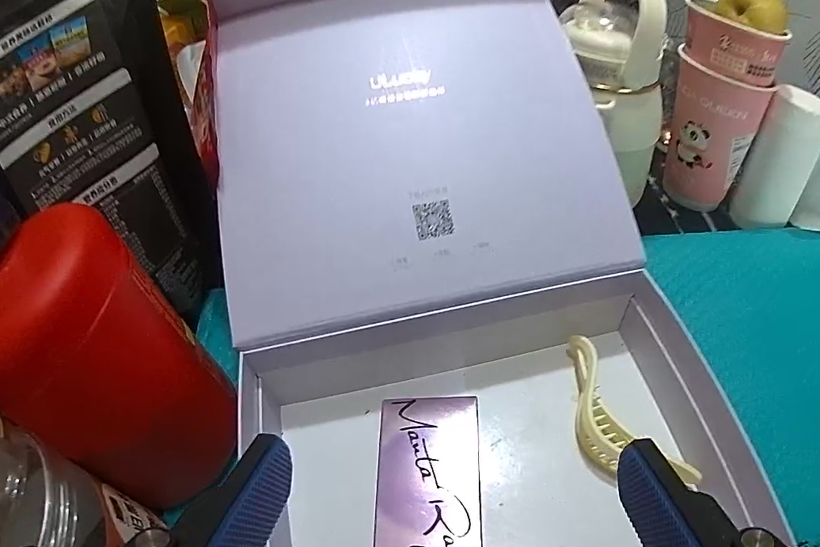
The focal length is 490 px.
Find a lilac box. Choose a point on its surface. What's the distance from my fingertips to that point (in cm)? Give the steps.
Where the fingertips would meet: pixel (448, 436), depth ≈ 13.1 cm
Lilac box: pixel (427, 526), depth ≈ 20.8 cm
Forward = object depth - fingertip depth = 20.8 - 13.1 = 7.7 cm
Right of the fingertips ≈ -1.0 cm
Down from the fingertips ≈ 6.5 cm
Straight-line distance = √(forward² + right² + down²) = √(7.7² + (-1.0)² + 6.5²) = 10.1 cm
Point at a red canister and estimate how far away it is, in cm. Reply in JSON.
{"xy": [66, 336], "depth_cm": 14.1}
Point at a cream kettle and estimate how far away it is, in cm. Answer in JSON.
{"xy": [616, 43], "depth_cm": 26.5}
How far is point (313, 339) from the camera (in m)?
0.230
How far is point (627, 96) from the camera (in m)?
0.283
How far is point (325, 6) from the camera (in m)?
0.263
